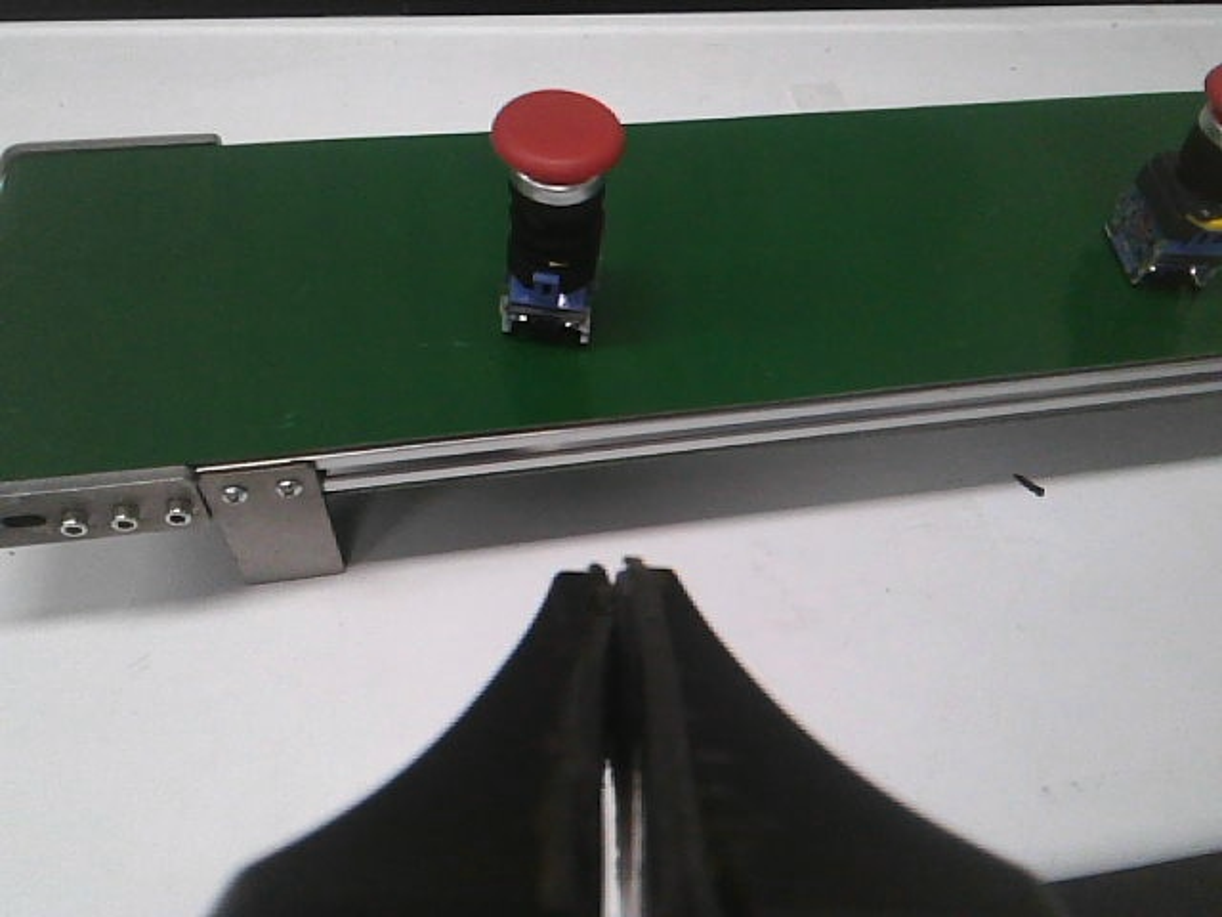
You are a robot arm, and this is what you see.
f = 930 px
Input: Estimate the camera's range to the red button at (558, 134). I need it in centimeters.
Output: 26.9 cm
Input: I'm curious how wide the red button at (558, 134) is. I need it in centimeters.
Output: 3.8 cm
